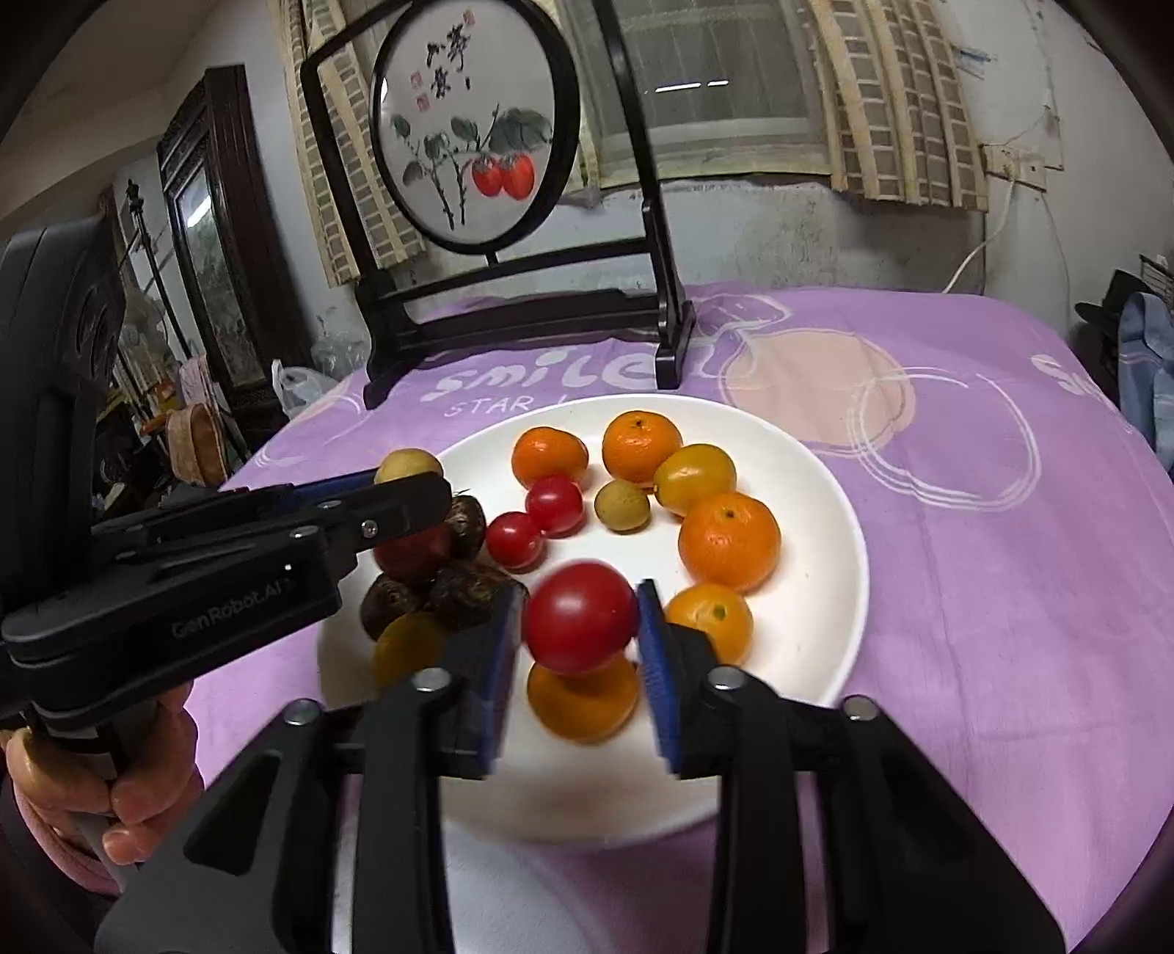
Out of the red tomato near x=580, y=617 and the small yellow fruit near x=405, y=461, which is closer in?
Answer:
The red tomato
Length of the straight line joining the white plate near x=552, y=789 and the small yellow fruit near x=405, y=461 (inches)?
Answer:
5.1 in
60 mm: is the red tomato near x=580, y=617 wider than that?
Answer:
No
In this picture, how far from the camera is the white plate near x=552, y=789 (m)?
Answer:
0.133 m
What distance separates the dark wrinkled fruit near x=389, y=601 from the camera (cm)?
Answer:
19.2 cm
